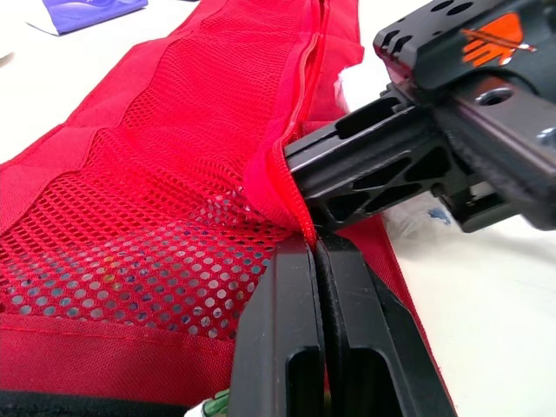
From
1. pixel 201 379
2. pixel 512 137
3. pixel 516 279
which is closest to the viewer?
pixel 512 137

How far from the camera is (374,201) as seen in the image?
0.353 feet

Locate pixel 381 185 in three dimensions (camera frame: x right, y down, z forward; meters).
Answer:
(0.031, -0.007, 0.102)

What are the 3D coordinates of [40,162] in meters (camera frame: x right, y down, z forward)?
(-0.113, -0.022, 0.158)

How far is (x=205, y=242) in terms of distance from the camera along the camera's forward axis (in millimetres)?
113

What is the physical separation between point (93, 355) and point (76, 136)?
12.8 cm

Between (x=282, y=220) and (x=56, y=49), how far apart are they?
318 mm

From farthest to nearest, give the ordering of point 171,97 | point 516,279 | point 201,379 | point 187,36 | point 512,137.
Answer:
1. point 187,36
2. point 171,97
3. point 516,279
4. point 201,379
5. point 512,137

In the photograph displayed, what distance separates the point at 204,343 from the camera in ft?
0.30

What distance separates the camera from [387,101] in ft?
0.35

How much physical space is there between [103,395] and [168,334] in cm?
2.0

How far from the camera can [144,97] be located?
199 mm

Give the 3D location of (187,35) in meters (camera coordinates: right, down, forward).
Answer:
(-0.071, -0.132, 0.257)

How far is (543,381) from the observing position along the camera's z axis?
0.323ft

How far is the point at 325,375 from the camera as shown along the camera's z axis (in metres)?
0.06

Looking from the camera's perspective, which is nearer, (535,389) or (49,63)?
(535,389)

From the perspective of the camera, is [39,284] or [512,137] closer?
[512,137]

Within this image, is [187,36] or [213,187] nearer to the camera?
[213,187]

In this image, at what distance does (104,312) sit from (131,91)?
157mm

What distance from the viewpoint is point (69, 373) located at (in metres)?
0.09

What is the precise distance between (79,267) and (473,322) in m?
0.13

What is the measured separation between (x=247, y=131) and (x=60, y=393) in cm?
12.1

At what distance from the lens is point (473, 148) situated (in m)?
0.08
